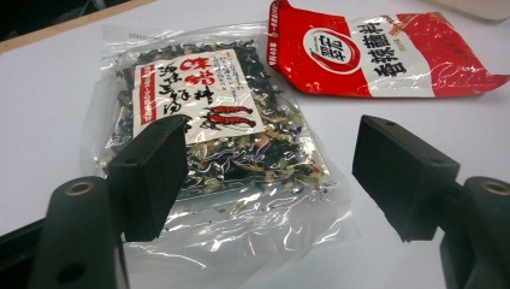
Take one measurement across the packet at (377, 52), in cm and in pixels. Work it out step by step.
Real span ≈ 20.1 cm
Endpoints: (268, 44), (478, 61)
Span in pixels = √((478 − 268)² + (61 − 44)²) = 211 px
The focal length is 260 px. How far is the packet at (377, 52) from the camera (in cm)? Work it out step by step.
Depth = focal length × real span / span in pixels = 260 × 20.1 / 211 = 24.8 cm
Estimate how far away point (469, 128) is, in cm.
22.3
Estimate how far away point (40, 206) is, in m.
0.188
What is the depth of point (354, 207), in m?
0.182
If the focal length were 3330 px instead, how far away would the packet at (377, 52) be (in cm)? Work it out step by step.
Depth = focal length × real span / span in pixels = 3330 × 20.1 / 211 = 317.2 cm
